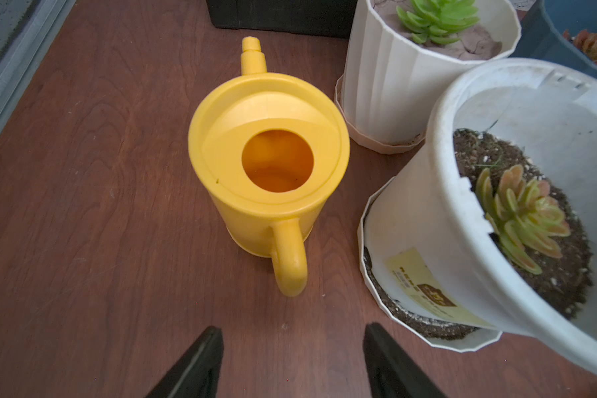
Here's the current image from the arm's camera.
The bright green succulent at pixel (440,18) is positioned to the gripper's right.
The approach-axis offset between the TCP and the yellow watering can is seven centimetres.
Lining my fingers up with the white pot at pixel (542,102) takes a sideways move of seventeen centimetres right.
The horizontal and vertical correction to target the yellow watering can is two centimetres left and six centimetres up.
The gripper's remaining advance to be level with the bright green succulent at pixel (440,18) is seventeen centimetres.
